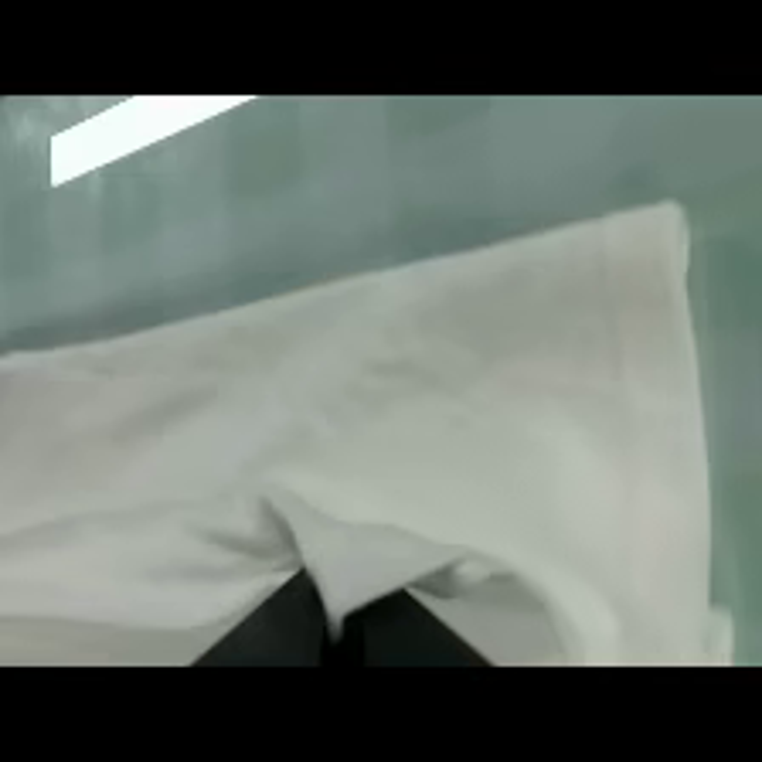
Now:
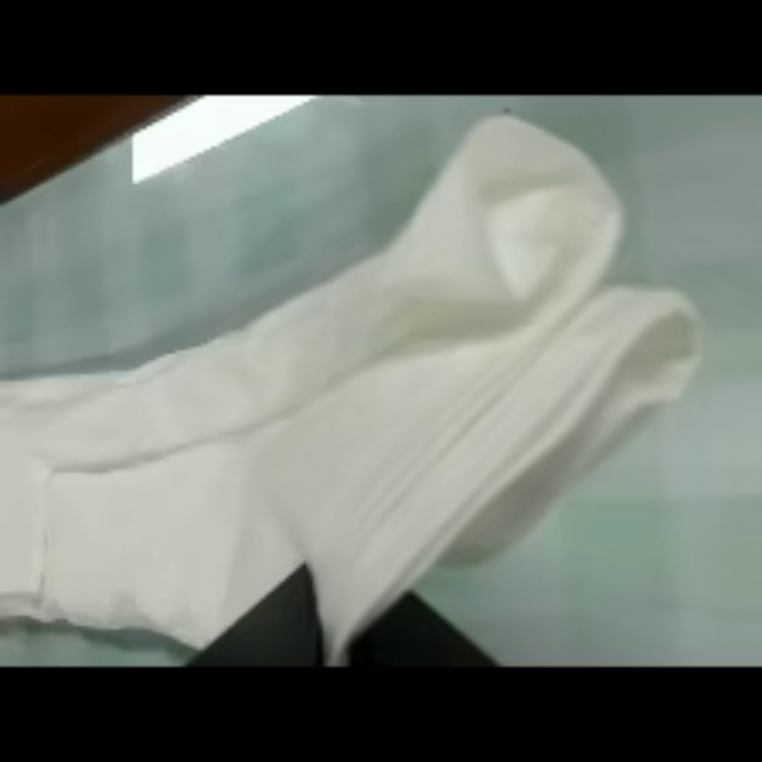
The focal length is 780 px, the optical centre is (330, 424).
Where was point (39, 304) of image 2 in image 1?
out of view
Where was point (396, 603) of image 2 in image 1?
on the gripper
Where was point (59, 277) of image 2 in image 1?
out of view
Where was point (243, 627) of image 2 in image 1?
on the gripper
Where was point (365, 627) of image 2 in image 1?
on the gripper
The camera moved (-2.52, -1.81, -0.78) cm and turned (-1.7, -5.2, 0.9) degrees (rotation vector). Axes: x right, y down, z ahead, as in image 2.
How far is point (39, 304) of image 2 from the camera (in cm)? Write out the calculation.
Match in image 1: out of view, so can't triangulate
Depth by eye: about 49.0 cm
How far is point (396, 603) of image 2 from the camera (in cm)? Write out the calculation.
Match in image 1: it moves with the camera, so can't triangulate
Depth by eye: about 16.1 cm
